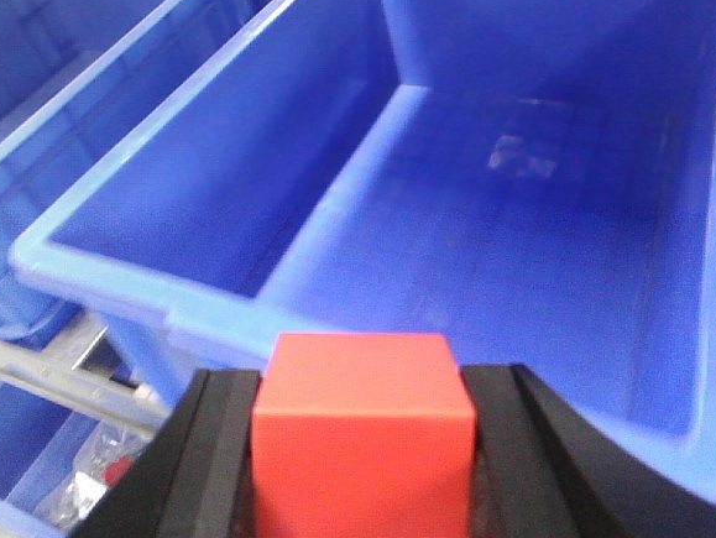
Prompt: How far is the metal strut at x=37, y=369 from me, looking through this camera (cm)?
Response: 50.4 cm

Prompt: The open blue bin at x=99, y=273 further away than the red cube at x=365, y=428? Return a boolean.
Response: true

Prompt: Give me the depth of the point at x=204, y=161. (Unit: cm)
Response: 44.4 cm

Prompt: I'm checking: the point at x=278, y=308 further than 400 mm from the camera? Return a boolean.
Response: true

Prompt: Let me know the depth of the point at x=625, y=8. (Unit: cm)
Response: 54.2 cm

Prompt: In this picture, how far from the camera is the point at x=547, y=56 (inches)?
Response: 23.7 in

